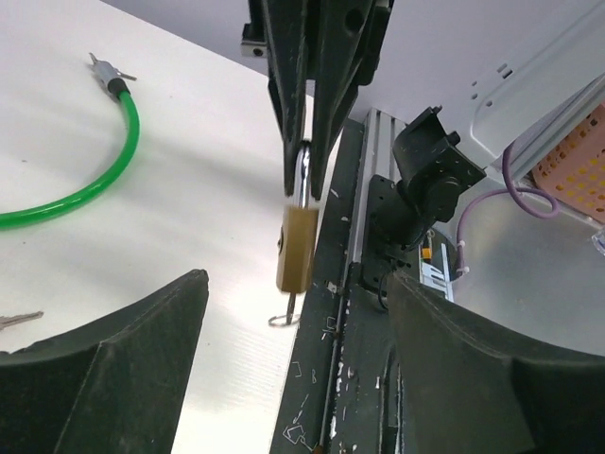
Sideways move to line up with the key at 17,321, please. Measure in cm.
19.9 cm to the left
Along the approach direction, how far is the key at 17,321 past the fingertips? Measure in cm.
3.5 cm
